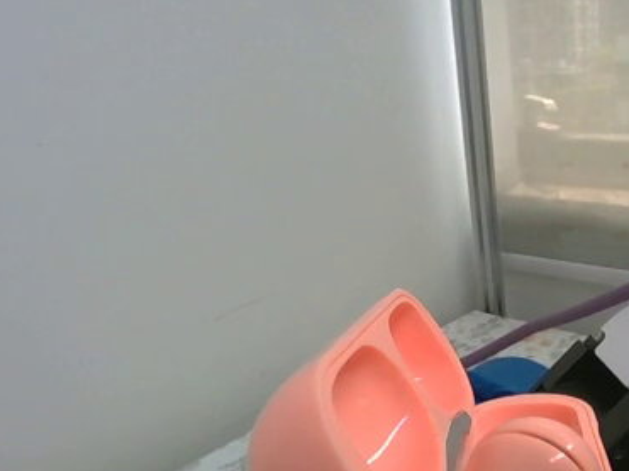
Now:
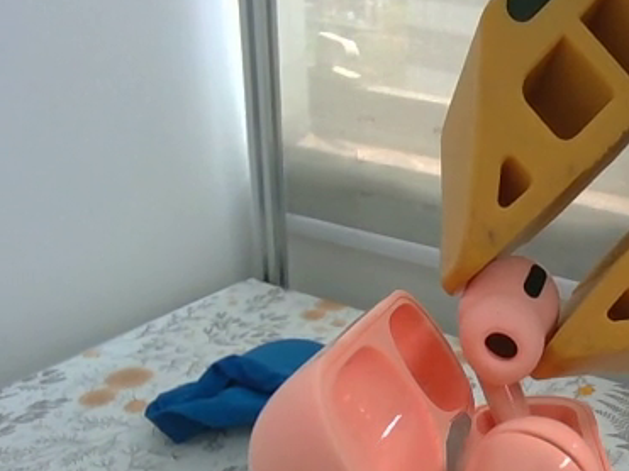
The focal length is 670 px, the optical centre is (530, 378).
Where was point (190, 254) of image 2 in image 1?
[428, 294]
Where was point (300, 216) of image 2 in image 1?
[514, 253]
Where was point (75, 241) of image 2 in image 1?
[347, 290]
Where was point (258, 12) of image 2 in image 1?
[473, 91]
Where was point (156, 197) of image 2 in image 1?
[402, 250]
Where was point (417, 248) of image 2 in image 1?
[614, 272]
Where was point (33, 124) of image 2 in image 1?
[319, 206]
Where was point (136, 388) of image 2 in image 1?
hidden
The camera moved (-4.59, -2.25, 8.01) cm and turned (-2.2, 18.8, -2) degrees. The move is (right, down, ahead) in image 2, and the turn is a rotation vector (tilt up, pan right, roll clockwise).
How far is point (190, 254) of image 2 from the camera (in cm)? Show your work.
Same point in image 1: (428, 294)
Lens distortion: small
Without the rotation = (428, 294) rotated by (2.2, -18.8, 2) degrees = (184, 248)
Parallax in x = 184 - 190 = -6 px, too small to triangulate
Depth ~ 82.4 cm
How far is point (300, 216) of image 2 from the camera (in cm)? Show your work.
Same point in image 1: (514, 253)
Lens distortion: small
Without the rotation = (514, 253) rotated by (2.2, -18.8, 2) degrees = (288, 212)
Parallax in x = 288 - 300 = -12 px
Pixels from centre = 288 - 530 = -242 px
Depth = (focal length * move right - pixels from centre * move ahead) / parallax = (670 * (-4.59) - (-242) * 8.01) / (-12) = (-3075.3 - (-1938.42)) / (-12) = -1136.88 / (-12) = 94.7 cm
